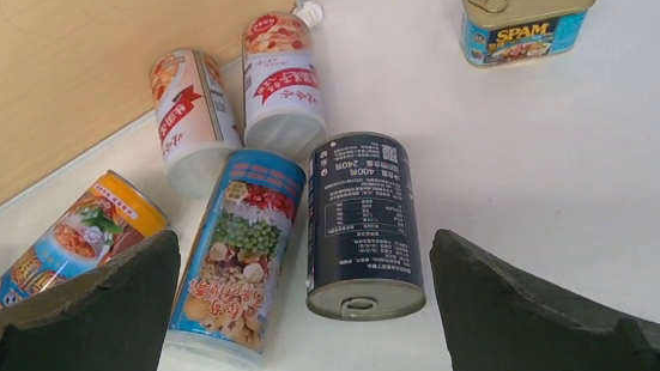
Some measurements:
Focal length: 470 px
Prompt: How far ahead of the fingertips, along the gripper's axis, is the orange can seen at (111, 217) (m)? Digits only.
Response: 0.111

Prompt: how far sideways is the blue can seen at (226, 292) from the tool tip
Report lengths in m.
Response: 0.047 to the left

Prompt: Please say if the tin seen at (525, 17) is on the left or right of the tool.
Response: right

Prompt: I'd like the distance from the camera to the blue can seen at (226, 292). Report lengths in m. Digits only.
Response: 0.283

